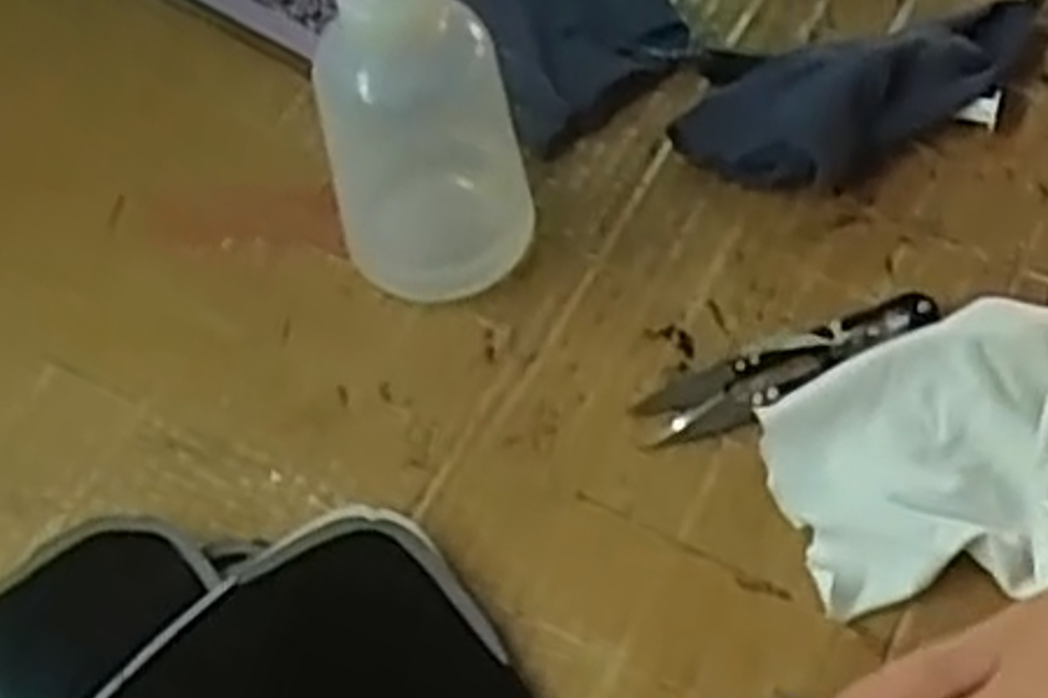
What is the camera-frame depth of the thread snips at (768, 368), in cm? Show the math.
Edge pixels: (638, 417), (940, 308)
Real size across the line of sight ~ 10.3 cm
Size in the image = sqrt((940 - 638)**2 + (417 - 308)**2) = 321 px
Focal length ~ 1450 px
Distance = focal length * real size / size in the image = 1450 * 10.3 / 321 = 46.5 cm
